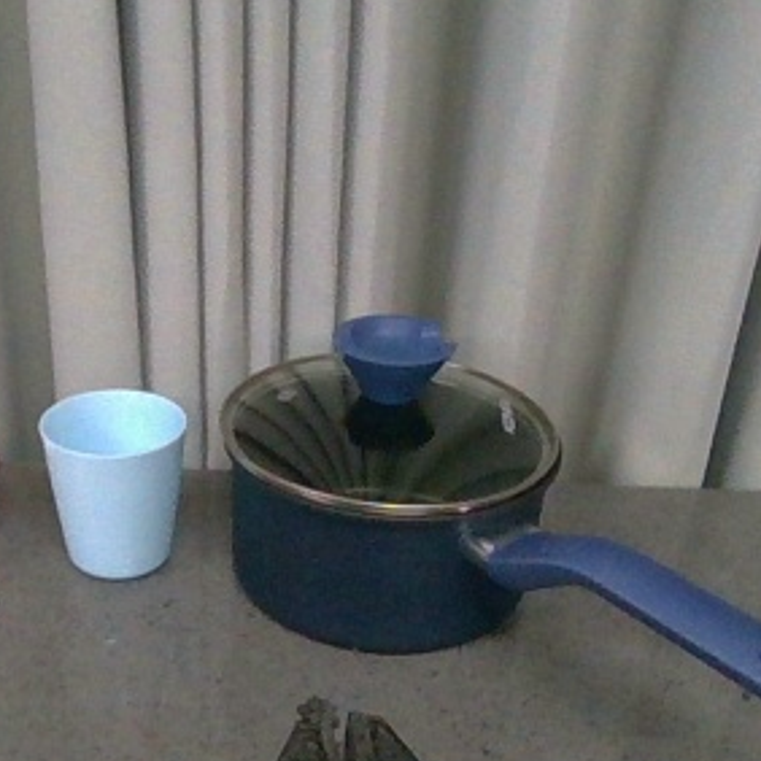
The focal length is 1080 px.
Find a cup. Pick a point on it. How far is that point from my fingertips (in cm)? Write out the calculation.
Where the fingertips would meet: pixel (309, 748), depth ~ 10.0 cm
Cup: pixel (120, 532), depth ~ 56.8 cm
Ahead = object depth - fingertip depth = 56.8 - 10.0 = 46.8 cm
Right of the fingertips ~ -6.3 cm
Down from the fingertips ~ -0.9 cm
Total distance = sqrt(ahead**2 + right**2 + down**2) = sqrt(46.8**2 + (-6.3)**2 + (-0.9)**2) = 47.2 cm
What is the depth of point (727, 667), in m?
0.365
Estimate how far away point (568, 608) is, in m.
0.570
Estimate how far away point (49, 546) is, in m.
0.619
